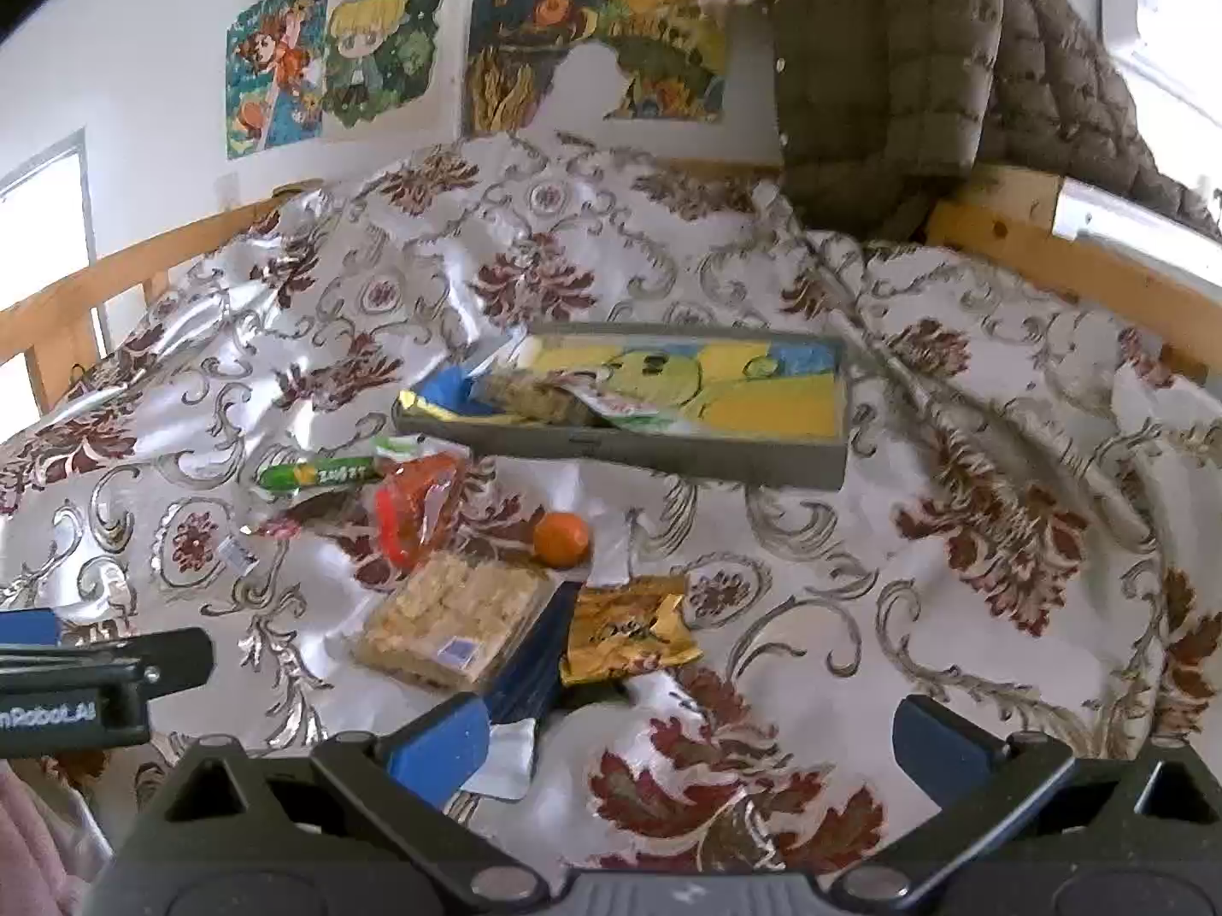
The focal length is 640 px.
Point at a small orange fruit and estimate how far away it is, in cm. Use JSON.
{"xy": [562, 540], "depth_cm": 37.6}
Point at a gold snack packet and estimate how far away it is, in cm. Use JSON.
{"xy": [629, 629], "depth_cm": 29.6}
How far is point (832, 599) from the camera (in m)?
0.320
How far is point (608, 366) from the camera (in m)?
0.621
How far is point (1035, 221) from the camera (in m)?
0.603
